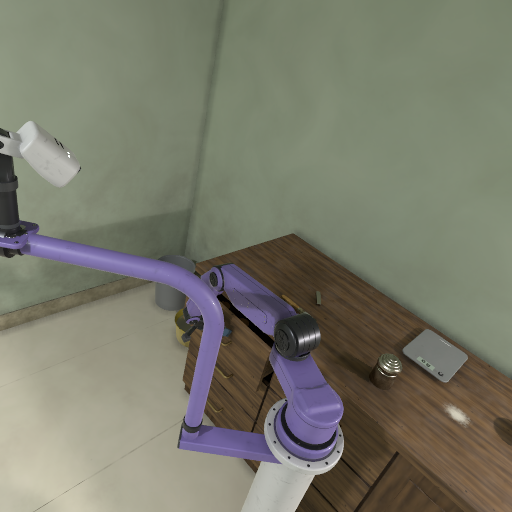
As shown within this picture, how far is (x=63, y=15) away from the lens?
153.9 cm

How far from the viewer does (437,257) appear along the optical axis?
152.0cm

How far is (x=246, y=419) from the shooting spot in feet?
5.364

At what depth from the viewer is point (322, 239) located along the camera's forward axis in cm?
188.4

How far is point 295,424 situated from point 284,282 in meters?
0.874

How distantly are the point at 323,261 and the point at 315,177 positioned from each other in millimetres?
383

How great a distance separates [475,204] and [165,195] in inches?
63.84

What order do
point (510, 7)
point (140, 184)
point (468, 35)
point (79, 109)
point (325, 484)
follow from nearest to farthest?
point (510, 7), point (468, 35), point (325, 484), point (79, 109), point (140, 184)

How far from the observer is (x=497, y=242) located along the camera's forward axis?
53.65 inches

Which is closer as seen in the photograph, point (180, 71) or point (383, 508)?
point (383, 508)

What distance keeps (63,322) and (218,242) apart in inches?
38.22

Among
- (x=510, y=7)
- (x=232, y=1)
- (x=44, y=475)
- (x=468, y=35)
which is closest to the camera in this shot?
(x=510, y=7)

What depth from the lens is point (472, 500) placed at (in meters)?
1.001

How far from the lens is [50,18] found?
1515 millimetres

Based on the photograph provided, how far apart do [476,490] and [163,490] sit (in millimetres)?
1143

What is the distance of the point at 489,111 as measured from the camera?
1.288 metres

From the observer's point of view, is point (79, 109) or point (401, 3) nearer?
point (401, 3)

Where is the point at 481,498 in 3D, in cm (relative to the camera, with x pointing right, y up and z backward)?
(56.7, -61.0, -101.1)

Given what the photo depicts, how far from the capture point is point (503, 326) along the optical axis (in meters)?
1.413

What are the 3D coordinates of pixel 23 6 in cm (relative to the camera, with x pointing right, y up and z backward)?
(-83.2, 89.3, -144.1)

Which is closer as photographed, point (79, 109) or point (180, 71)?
point (79, 109)

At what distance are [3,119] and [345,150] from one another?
137.6cm

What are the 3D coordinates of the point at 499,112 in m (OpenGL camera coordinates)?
(0.768, 0.453, -1.270)
